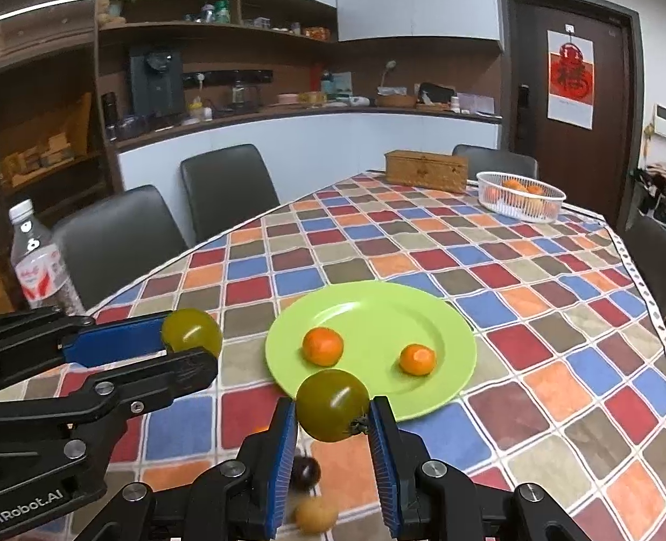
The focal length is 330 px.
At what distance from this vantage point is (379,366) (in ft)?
1.046

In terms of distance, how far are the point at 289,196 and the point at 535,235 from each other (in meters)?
1.196

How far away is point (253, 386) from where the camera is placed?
0.305 meters

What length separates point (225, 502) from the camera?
0.059 meters

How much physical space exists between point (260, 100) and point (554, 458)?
82.25 inches

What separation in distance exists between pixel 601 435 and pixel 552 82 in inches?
92.76

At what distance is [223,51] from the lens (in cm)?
147.8

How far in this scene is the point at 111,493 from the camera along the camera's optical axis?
18.6cm

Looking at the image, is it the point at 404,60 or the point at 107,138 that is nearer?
the point at 107,138

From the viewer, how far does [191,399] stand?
0.947ft

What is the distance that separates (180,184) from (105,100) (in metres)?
0.503

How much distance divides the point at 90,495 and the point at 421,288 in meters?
0.444

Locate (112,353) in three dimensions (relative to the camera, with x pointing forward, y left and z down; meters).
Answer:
(0.125, 0.101, 0.035)

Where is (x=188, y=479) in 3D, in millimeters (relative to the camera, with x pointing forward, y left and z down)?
(211, 119, 165)

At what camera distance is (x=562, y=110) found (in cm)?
165.8

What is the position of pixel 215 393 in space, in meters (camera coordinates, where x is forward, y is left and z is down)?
(0.296, 0.116, 0.119)

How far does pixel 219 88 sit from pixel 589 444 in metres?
1.956

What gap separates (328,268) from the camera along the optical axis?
0.519 metres

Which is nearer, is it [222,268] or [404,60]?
[222,268]

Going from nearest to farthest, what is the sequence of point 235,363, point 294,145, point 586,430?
1. point 586,430
2. point 235,363
3. point 294,145

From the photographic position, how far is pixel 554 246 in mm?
593

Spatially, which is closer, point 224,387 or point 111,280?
point 224,387

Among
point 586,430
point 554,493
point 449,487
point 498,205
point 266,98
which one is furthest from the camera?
point 266,98
